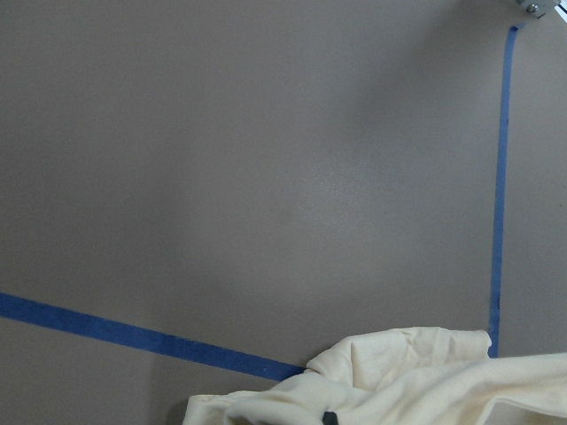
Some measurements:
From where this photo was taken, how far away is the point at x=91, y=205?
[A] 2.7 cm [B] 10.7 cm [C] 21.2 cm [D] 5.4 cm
[C]
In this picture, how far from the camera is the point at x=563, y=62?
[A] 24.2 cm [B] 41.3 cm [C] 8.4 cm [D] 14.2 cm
[B]
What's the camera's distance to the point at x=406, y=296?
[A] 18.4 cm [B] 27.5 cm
[B]
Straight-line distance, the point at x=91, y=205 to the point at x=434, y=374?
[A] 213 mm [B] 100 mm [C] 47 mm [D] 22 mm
[A]
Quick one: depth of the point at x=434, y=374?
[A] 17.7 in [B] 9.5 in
[B]
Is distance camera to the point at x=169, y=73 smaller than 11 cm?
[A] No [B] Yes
[A]
